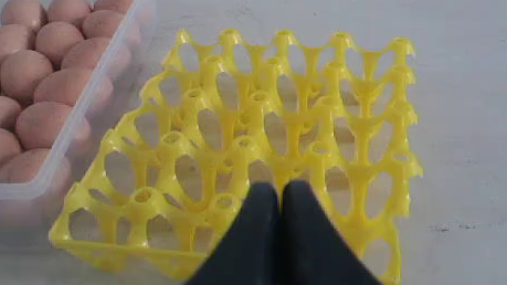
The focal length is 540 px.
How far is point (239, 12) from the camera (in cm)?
59.7
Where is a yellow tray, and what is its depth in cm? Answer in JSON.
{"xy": [264, 120], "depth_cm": 43.8}
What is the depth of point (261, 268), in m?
0.08
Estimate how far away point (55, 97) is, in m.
0.41
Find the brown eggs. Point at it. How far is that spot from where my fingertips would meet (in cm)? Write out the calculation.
Where the fingertips would meet: at (282, 220), depth ~ 12.0 cm
Brown eggs: at (27, 74), depth ~ 43.2 cm
Forward = object depth - fingertip depth = 43.2 - 12.0 = 31.2 cm
Right of the fingertips ~ -20.2 cm
Down from the fingertips ~ -3.3 cm
Distance = sqrt(forward**2 + right**2 + down**2) = sqrt(31.2**2 + (-20.2)**2 + (-3.3)**2) = 37.3 cm
